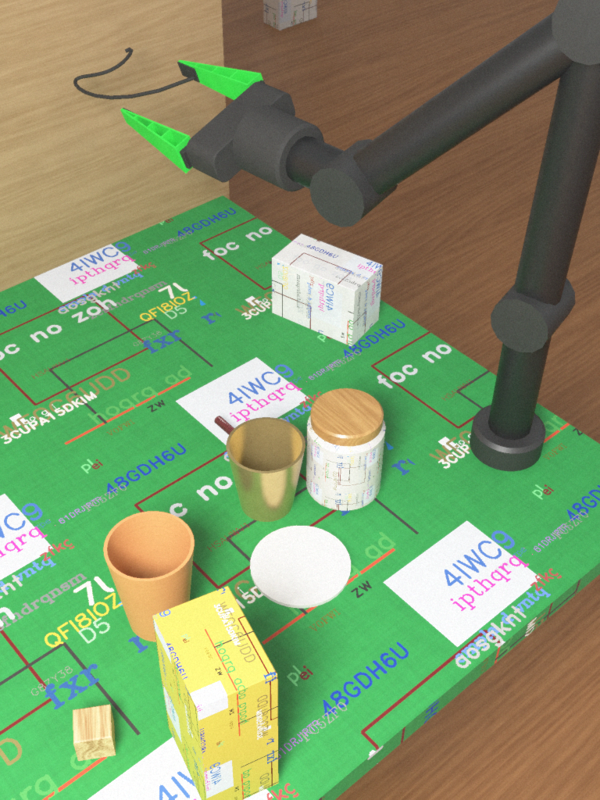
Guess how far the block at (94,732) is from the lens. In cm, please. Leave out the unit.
84.8
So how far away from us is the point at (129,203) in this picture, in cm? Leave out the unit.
140.4
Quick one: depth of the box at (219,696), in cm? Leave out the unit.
72.6
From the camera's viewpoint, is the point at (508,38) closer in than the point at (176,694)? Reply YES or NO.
NO
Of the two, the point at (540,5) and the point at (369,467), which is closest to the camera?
point at (369,467)
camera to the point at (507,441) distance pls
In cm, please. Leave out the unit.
109.5
